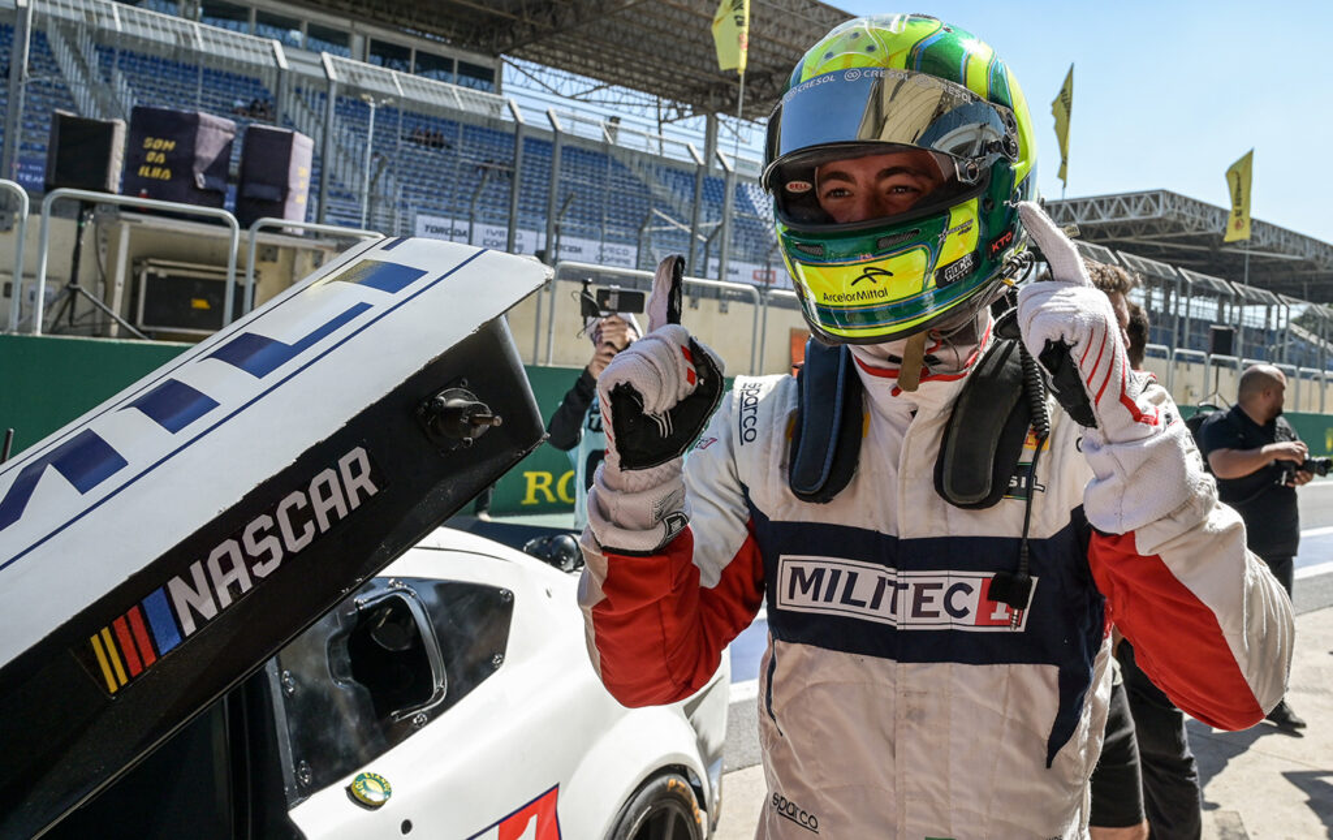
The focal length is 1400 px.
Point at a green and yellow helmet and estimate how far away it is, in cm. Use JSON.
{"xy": [919, 124], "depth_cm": 132.4}
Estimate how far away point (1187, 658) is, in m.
1.144
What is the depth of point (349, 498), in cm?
106.6
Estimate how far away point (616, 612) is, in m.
1.253
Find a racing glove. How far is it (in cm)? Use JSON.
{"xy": [1107, 393], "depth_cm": 112.3}
